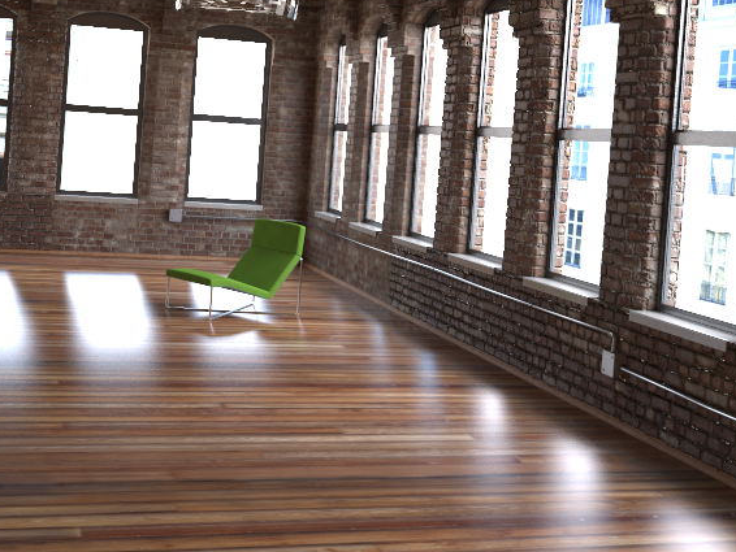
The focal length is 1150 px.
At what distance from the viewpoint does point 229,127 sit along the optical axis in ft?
45.6

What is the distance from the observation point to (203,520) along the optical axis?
4.69 m

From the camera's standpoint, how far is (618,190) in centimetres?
683

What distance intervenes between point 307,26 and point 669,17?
787cm

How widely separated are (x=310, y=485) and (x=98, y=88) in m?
9.22

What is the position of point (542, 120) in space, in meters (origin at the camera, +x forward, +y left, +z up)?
(7.98, -1.22, 1.09)

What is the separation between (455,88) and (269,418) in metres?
4.01

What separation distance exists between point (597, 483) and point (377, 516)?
127 centimetres

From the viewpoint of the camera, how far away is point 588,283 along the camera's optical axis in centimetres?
751

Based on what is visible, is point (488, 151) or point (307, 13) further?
point (307, 13)

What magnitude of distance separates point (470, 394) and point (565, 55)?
2.44 metres

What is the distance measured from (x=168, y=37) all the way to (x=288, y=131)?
183 cm

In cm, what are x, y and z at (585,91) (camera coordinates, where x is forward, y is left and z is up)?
(766, -147, 124)

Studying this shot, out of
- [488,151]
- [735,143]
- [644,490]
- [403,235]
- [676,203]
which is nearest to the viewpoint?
[644,490]

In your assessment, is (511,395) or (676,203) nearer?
(676,203)

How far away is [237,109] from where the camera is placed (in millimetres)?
13935

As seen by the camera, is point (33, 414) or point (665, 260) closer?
point (33, 414)

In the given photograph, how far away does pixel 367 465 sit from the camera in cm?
562

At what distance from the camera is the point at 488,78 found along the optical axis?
30.3 feet

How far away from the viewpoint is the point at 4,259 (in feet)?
41.2

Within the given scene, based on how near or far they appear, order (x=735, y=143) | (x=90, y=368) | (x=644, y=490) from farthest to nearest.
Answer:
(x=90, y=368), (x=735, y=143), (x=644, y=490)

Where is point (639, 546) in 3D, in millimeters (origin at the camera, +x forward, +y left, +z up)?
(4749, -1092, -1082)

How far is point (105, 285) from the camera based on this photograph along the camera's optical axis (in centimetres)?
1113
